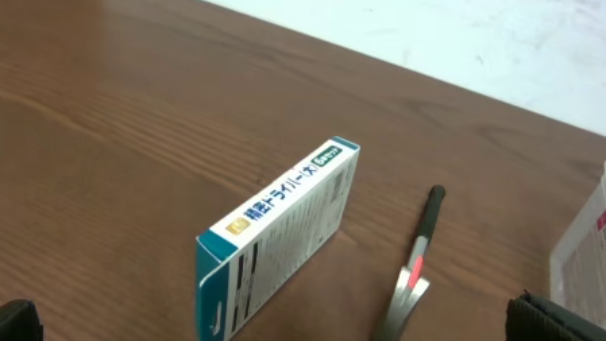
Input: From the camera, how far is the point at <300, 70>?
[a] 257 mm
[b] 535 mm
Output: [b]
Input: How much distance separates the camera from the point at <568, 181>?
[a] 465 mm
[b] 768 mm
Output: [a]
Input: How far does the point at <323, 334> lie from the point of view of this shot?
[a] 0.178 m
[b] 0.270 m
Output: [b]
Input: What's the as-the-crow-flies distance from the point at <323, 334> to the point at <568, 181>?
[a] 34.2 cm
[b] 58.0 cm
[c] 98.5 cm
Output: [a]
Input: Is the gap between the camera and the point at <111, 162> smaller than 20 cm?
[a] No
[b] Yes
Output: [a]
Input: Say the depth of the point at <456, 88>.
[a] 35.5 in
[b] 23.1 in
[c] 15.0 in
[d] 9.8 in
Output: [b]
